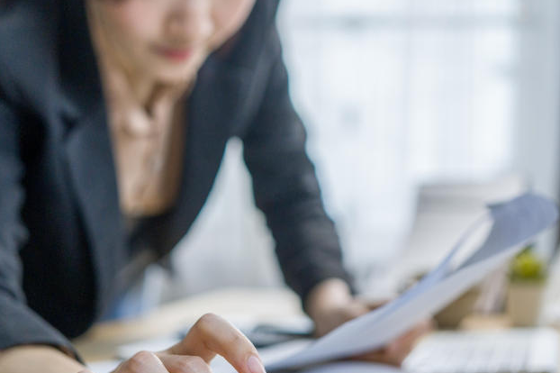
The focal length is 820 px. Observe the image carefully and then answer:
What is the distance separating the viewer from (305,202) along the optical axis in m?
1.21

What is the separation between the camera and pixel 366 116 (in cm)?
259

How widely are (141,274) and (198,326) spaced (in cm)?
88

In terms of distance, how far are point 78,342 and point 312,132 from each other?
5.33 feet

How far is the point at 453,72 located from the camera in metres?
2.51

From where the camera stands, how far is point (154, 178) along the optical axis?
46.9 inches

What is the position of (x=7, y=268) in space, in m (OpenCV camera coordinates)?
(-0.24, 0.07, 0.72)

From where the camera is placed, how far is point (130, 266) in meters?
1.25

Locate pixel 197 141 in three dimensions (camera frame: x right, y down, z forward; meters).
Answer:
(-0.11, -0.06, 1.14)

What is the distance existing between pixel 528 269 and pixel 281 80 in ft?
1.61

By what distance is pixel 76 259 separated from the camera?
3.34 feet

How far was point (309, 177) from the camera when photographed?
4.08 feet

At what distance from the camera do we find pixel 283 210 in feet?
4.00

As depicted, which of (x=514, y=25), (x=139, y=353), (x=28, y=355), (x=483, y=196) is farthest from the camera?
(x=514, y=25)

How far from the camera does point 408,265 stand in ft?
4.85

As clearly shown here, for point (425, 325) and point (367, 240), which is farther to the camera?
point (367, 240)

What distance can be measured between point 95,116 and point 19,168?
0.14 m

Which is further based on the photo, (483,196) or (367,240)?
(367,240)

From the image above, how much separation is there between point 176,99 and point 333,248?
31 cm

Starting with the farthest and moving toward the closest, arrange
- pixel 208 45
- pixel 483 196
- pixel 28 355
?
pixel 483 196, pixel 208 45, pixel 28 355

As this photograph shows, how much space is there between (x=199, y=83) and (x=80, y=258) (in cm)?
29

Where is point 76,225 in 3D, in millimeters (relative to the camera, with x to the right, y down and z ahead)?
(-243, 47, 986)

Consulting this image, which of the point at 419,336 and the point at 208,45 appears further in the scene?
the point at 208,45
